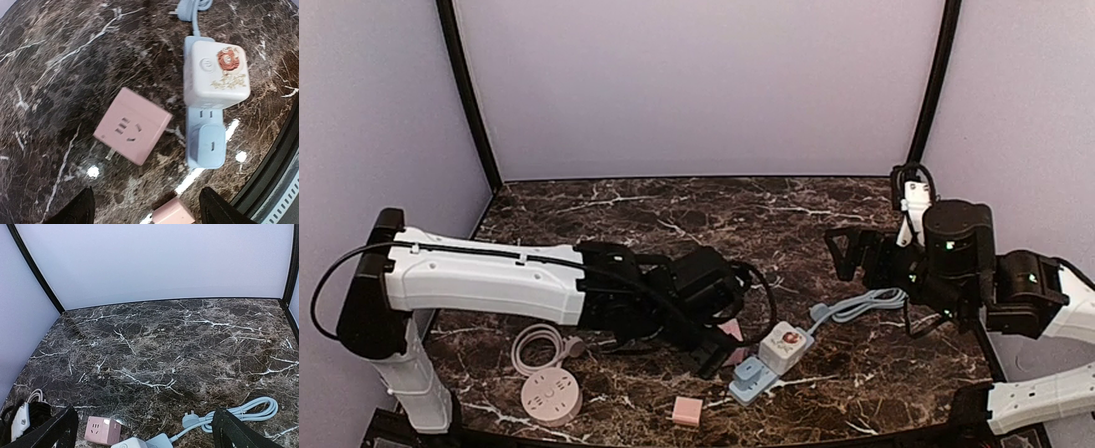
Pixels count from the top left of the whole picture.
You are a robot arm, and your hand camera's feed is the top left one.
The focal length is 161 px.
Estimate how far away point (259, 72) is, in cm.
21.1
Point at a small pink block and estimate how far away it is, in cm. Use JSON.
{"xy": [173, 215], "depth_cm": 16.9}
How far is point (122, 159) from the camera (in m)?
0.21
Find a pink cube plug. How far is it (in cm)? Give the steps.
Location: (132, 126)
Opposite edges: (116, 151), (147, 100)
Apparent span = √((147 - 116)² + (151 - 100)²) = 60 px
Actual span ≈ 5.9 cm
Depth = focal length × actual span / apparent span = 161 × 5.9 / 60 = 15.8 cm
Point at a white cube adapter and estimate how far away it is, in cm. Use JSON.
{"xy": [215, 75], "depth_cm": 12.8}
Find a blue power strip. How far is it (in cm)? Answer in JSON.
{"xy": [205, 149], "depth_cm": 13.7}
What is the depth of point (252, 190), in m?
0.19
